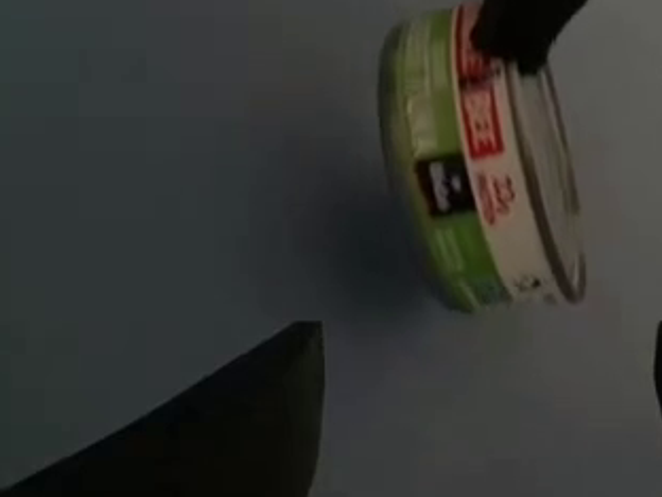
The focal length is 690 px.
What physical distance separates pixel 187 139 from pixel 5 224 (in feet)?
0.17

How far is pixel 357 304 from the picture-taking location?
0.20 metres

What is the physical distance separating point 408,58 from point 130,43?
0.08 m

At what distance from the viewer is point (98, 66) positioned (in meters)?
0.19

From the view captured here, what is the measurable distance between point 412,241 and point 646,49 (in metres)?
0.28

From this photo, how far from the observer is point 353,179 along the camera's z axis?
0.716 ft

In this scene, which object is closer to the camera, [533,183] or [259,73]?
[533,183]

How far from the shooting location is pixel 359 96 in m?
0.23

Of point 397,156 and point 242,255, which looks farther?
point 242,255

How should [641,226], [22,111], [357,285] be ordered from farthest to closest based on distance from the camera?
[641,226] > [357,285] > [22,111]

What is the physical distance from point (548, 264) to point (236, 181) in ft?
0.29

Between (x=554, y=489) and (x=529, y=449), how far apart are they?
1.5 centimetres

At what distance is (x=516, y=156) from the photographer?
0.482 feet

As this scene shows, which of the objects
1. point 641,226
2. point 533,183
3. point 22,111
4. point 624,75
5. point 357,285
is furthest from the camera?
point 624,75

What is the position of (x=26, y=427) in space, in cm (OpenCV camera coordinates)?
(-5.9, 3.5, 14.6)

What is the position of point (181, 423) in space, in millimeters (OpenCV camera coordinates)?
(-15, 18, 75)

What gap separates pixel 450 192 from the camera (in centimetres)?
15.4

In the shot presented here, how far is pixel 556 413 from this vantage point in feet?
0.73

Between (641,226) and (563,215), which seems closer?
(563,215)

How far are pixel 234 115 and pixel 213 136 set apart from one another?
11 mm

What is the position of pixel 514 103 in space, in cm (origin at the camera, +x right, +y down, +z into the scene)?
(4.0, -3.2, 14.8)

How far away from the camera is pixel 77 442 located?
0.491 feet

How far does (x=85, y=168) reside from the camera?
6.88 inches
